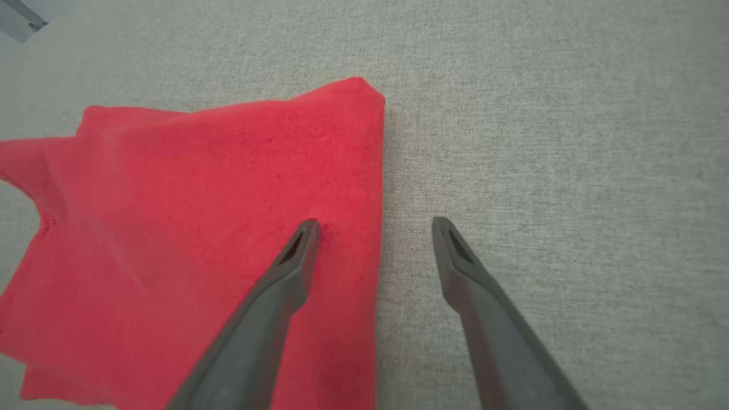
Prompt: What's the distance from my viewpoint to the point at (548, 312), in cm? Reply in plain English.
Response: The distance between the lens and the point at (548, 312) is 11.0 cm.

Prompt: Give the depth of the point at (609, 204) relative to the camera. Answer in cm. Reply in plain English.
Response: Along the camera's viewing axis, the point at (609, 204) is 11.7 cm out.

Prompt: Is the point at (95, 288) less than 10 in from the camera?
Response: yep

